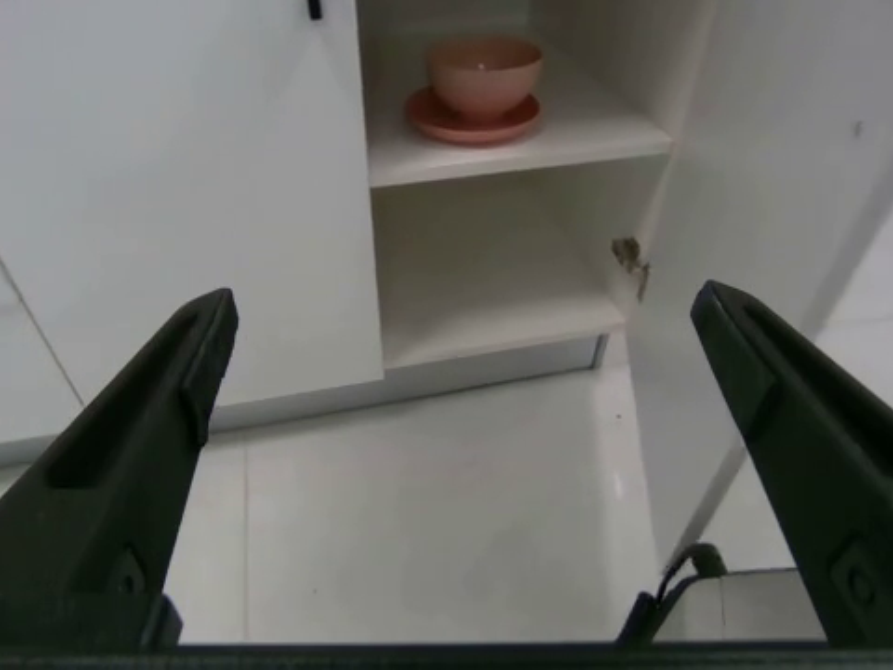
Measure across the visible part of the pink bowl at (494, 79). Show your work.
Physical size ~ 12.3 cm
Opposite edges: (430, 79), (536, 79)
Size in pixels = 536 - 430 = 106 px
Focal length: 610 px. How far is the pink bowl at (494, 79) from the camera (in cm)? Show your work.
Distance = focal length * physical size / size in pixels = 610 * 12.3 / 106 = 70.8 cm
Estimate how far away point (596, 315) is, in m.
0.90
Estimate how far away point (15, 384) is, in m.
0.70
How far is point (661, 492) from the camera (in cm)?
81.3
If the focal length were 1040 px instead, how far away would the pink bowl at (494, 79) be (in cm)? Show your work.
Distance = focal length * physical size / size in pixels = 1040 * 12.3 / 106 = 120.7 cm
